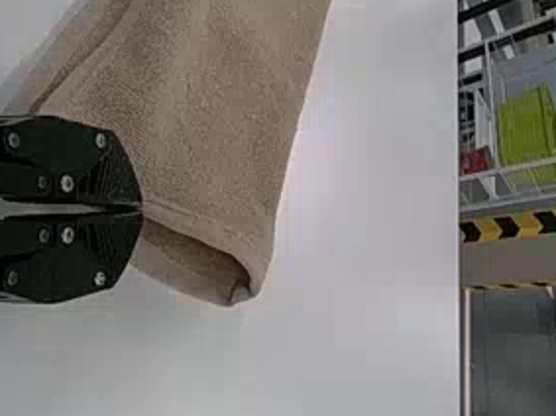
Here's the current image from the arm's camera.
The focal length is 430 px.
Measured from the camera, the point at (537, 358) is 4.447 metres away.
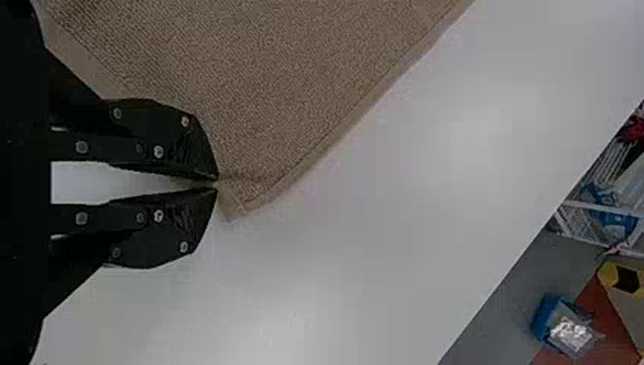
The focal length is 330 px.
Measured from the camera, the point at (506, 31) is 0.295 metres away.
